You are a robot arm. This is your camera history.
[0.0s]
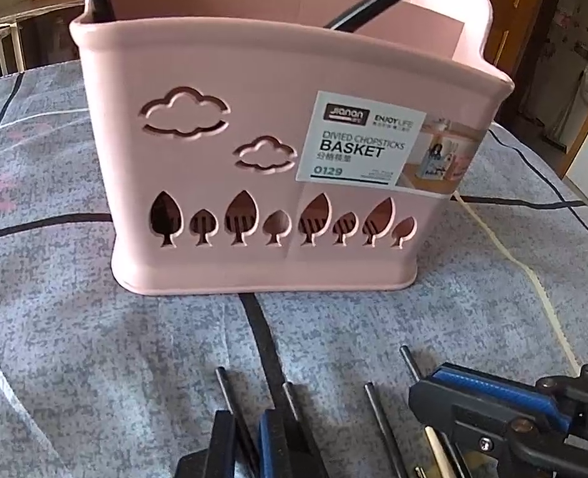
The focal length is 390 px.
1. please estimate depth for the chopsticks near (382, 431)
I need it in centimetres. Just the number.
12.1
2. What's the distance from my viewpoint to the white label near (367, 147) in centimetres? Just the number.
12.5
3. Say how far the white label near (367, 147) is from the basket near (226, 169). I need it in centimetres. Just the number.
4.6
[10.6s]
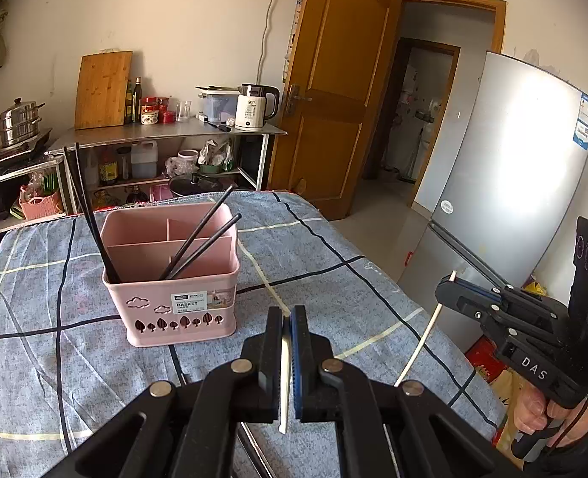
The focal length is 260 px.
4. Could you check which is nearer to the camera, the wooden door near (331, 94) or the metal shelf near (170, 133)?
metal shelf
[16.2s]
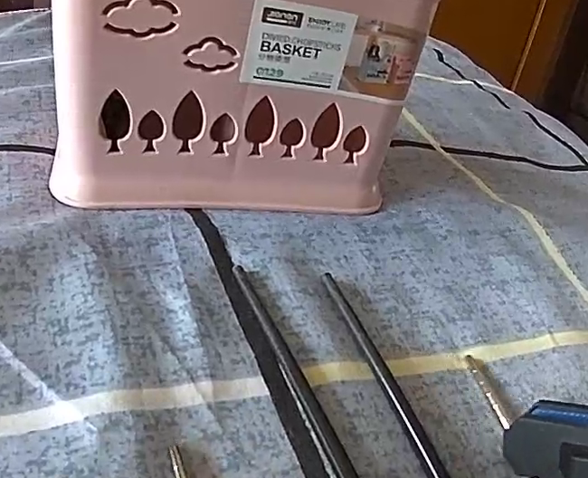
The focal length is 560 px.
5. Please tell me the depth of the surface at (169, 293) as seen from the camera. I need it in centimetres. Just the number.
17.4
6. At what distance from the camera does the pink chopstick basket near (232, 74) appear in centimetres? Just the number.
19.8
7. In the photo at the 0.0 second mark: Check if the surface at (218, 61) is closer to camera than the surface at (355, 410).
yes
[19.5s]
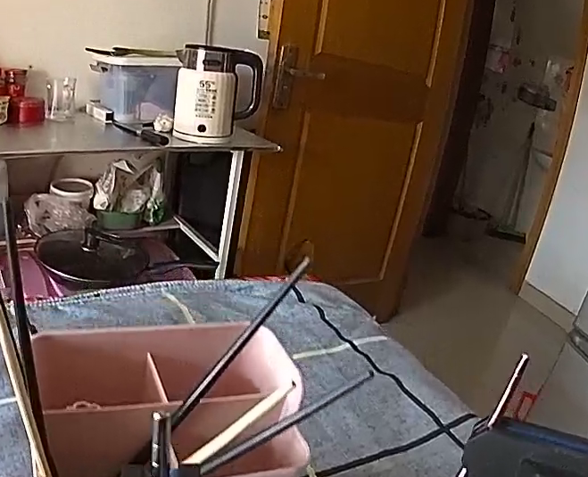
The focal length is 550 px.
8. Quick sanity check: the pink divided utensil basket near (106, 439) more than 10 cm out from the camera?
yes
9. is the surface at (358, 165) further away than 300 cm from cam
no
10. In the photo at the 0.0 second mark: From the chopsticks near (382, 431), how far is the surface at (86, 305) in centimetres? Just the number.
12.4
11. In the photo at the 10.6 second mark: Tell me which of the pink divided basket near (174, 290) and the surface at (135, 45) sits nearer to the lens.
pink divided basket near (174, 290)
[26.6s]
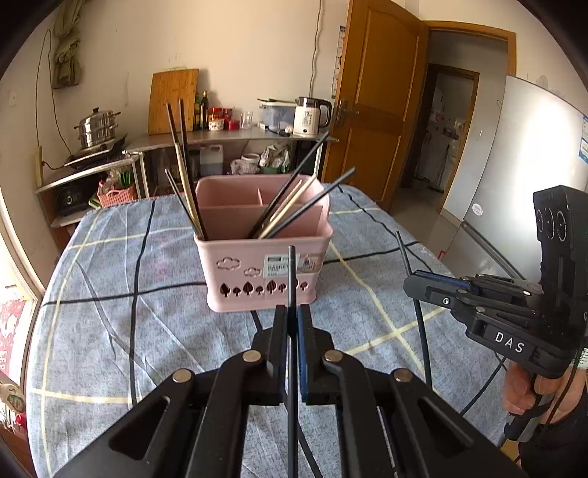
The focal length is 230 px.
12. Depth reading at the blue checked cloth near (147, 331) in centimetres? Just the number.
22.3
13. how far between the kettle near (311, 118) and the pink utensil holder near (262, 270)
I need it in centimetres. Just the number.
112.3
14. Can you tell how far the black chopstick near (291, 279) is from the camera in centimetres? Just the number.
13.7
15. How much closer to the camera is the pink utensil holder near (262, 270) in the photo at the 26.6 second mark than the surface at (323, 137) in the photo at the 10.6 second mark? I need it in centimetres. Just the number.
132.5
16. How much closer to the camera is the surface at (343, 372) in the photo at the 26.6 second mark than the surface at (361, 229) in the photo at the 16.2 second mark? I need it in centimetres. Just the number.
16.2
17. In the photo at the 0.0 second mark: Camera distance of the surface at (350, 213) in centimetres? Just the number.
15.5
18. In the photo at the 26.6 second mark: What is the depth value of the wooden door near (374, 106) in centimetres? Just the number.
122.9
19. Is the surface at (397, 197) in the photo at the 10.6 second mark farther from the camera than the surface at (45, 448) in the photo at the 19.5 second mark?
yes
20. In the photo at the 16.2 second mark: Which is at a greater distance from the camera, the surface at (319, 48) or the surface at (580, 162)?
surface at (580, 162)
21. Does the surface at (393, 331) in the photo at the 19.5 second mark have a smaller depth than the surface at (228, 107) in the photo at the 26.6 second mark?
no
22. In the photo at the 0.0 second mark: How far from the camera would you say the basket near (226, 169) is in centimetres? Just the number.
12.2
